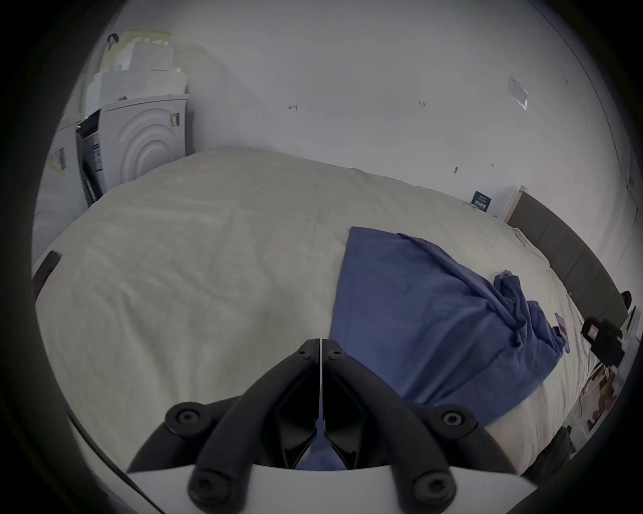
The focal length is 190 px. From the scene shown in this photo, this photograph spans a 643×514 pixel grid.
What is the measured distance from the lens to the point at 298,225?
0.326 m

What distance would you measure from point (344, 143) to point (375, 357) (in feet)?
3.233

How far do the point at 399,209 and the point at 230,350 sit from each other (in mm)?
514

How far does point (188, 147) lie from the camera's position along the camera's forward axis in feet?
2.839

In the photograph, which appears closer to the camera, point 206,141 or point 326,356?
point 326,356

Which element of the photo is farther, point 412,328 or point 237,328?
point 412,328

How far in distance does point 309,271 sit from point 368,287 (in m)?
0.081

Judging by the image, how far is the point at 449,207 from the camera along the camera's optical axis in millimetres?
702

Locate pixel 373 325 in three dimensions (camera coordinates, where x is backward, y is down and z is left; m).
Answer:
(-0.202, 0.076, -0.058)

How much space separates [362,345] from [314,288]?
0.089 metres

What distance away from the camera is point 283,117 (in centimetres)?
79.8

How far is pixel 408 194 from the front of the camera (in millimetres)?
677

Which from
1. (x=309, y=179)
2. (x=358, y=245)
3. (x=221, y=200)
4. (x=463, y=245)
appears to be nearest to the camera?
(x=358, y=245)

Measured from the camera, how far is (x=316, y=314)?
0.201m

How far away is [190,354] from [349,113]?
1.065 metres

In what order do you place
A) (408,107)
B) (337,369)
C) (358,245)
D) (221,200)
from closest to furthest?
(337,369), (358,245), (221,200), (408,107)

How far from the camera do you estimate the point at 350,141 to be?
86.0 centimetres

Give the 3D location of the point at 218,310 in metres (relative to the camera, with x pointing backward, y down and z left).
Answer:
(-0.176, 0.055, 0.109)

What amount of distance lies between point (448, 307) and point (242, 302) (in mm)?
270

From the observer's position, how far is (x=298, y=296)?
21.4 cm

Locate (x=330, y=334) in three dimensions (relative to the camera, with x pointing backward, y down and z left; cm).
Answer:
(-18.5, 7.9, -0.9)

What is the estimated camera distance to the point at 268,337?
0.554ft

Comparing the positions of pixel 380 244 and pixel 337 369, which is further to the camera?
pixel 380 244
